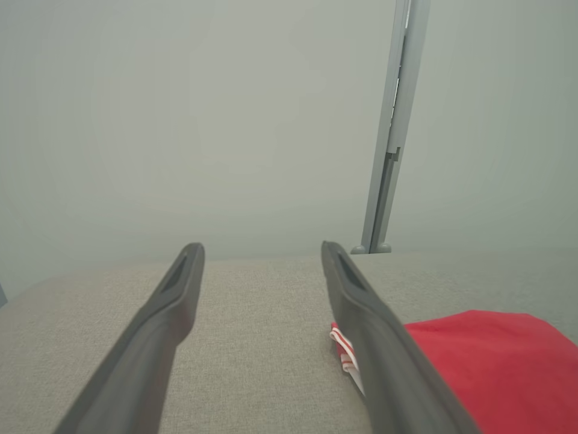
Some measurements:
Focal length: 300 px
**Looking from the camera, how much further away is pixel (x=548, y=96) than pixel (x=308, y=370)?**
about 497 mm

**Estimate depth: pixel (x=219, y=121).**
about 654 mm

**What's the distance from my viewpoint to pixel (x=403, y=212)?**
about 828 mm

